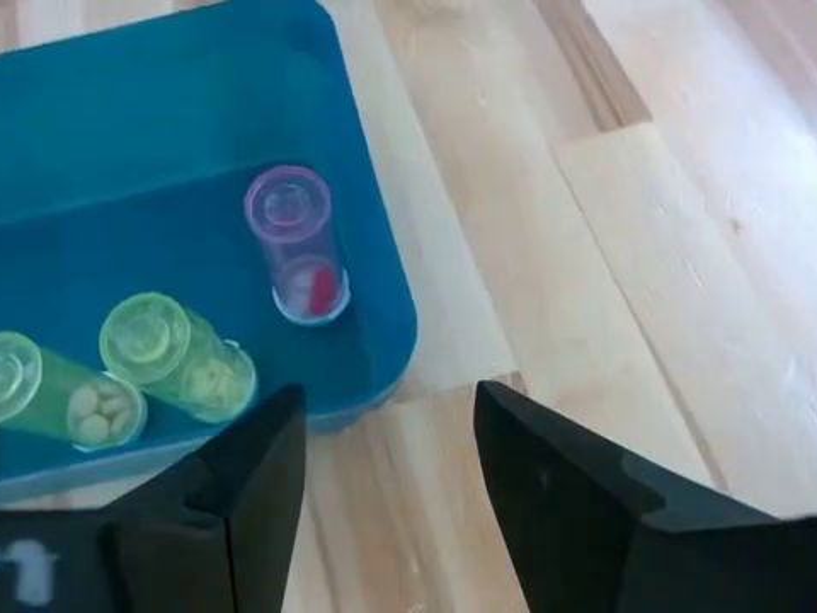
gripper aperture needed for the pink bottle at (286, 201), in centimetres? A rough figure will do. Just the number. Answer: 2
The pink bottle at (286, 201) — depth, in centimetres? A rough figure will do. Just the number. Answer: 15
